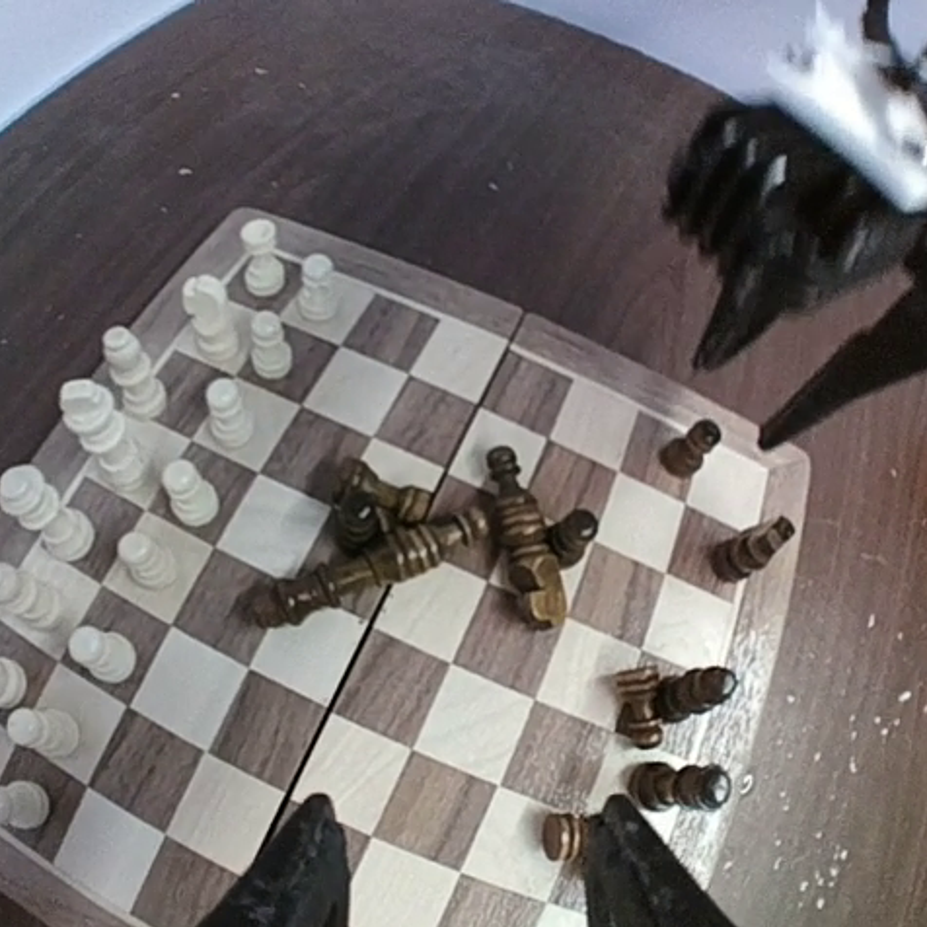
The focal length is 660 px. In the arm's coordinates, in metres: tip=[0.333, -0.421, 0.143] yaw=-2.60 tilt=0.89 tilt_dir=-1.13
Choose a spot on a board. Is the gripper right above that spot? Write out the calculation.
Board: at (450, 725)
Spot straight below the gripper: (425, 809)
Gap right in the image ≈ 0.007 m
Gap up in the image ≈ 0.027 m
Image right, in the arm's axes = (cos(yaw), sin(yaw)) = (cos(-2.60), sin(-2.60)) = (-0.857, -0.516)
Image up, in the arm's axes = (-sin(yaw), cos(yaw)) = (0.516, -0.857)
Move = gap right × image right + gap up × image up = 0.007 × (-0.857, -0.516) + 0.027 × (0.516, -0.857) = (0.008, -0.027) m
Target = tip + move = (0.333, -0.421) + (0.008, -0.027) = (0.341, -0.448) m
Length of the move = √(0.008² + (-0.027)²) = 0.028 m
Lined up (within 0.02 m)? 0.028 ≥ 0.02, so no
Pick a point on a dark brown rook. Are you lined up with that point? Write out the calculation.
Dark brown rook: at (741, 556)
Spot straight below the gripper: (425, 809)
Gap right in the image ≈ 0.108 m
Gap up in the image ≈ 0.082 m
Image right, in the arm's axes = (cos(yaw), sin(yaw)) = (cos(-2.60), sin(-2.60)) = (-0.857, -0.516)
Image up, in the arm's axes = (-sin(yaw), cos(yaw)) = (0.516, -0.857)
Move = gap right × image right + gap up × image up = 0.108 × (-0.857, -0.516) + 0.082 × (0.516, -0.857) = (-0.050, -0.126) m
Target = tip + move = (0.333, -0.421) + (-0.050, -0.126) = (0.283, -0.547) m
Length of the move = √((-0.050)² + (-0.126)²) = 0.136 m
Lined up (within 0.02 m)? 0.136 ≥ 0.02, so no
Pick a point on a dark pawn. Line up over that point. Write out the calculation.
Dark pawn: at (684, 696)
Spot straight below the gripper: (425, 809)
Gap right in the image ≈ 0.077 m
Gap up in the image ≈ 0.032 m
Image right, in the arm's axes = (cos(yaw), sin(yaw)) = (cos(-2.60), sin(-2.60)) = (-0.857, -0.516)
Image up, in the arm's axes = (-sin(yaw), cos(yaw)) = (0.516, -0.857)
Move = gap right × image right + gap up × image up = 0.077 × (-0.857, -0.516) + 0.032 × (0.516, -0.857) = (-0.049, -0.067) m
Target = tip + move = (0.333, -0.421) + (-0.049, -0.067) = (0.284, -0.488) m
Length of the move = √((-0.049)² + (-0.067)²) = 0.083 m
Lined up to begin with (within 0.02 m)? 0.083 ≥ 0.02, so no
